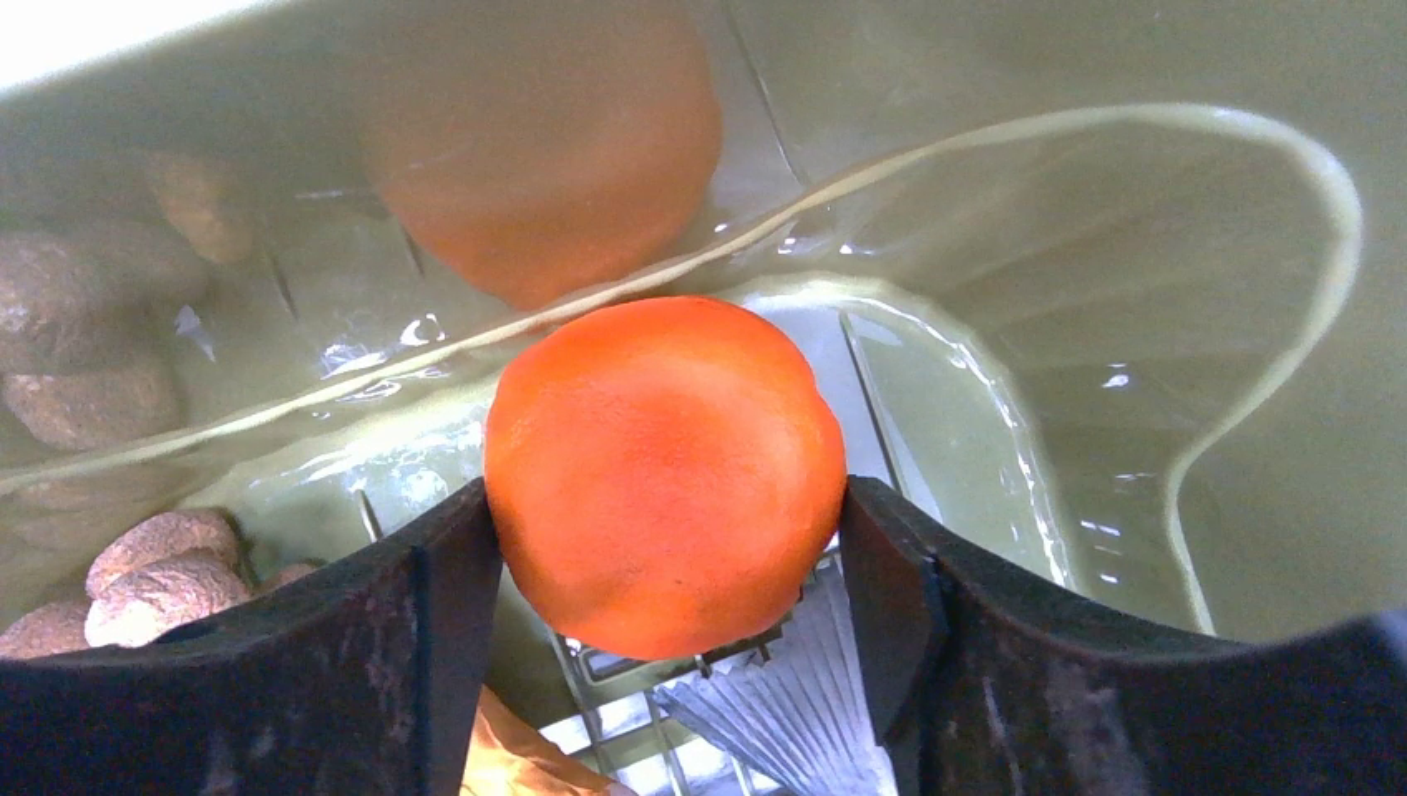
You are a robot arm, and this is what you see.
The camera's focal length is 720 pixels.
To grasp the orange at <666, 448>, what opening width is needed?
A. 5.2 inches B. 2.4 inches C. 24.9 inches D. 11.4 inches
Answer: B
